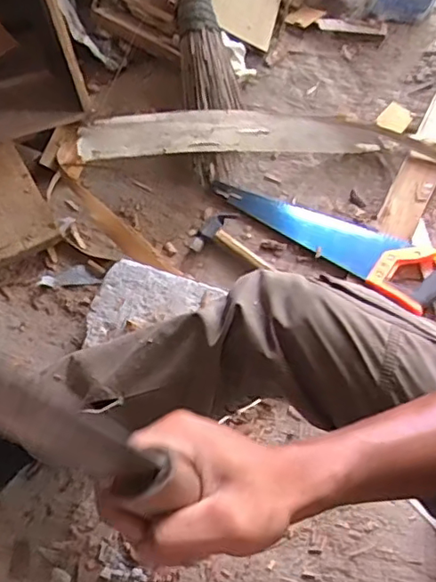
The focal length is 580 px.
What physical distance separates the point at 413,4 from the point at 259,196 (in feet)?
1.748

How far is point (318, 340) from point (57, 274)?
527 millimetres

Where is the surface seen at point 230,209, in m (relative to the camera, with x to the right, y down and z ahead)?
(0.020, -0.135, 0.968)

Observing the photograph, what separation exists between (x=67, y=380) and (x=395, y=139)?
693 millimetres

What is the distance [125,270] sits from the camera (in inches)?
34.02

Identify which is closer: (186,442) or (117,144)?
(186,442)

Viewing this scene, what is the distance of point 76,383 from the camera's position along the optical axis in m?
0.689

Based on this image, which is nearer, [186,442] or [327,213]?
[186,442]

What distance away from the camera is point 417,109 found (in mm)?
1070

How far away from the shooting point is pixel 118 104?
3.452 ft

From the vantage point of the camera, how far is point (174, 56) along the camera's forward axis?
107.8 cm

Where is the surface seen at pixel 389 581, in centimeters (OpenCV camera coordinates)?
(22.2, 37.7, 73.7)

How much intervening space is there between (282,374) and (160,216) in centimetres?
49.2

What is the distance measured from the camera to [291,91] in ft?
3.591

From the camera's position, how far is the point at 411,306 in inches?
34.54

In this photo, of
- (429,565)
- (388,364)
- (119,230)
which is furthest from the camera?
(119,230)

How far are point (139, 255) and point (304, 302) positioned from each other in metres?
0.416

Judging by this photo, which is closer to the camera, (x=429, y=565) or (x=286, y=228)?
(x=429, y=565)

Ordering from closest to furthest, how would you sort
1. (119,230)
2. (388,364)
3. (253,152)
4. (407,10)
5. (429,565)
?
(388,364) → (429,565) → (119,230) → (253,152) → (407,10)

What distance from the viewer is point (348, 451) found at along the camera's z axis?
1.128 ft

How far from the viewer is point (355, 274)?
927 mm

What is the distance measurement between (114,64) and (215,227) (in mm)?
403

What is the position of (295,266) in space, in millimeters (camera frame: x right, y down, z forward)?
(125, -39, 929)
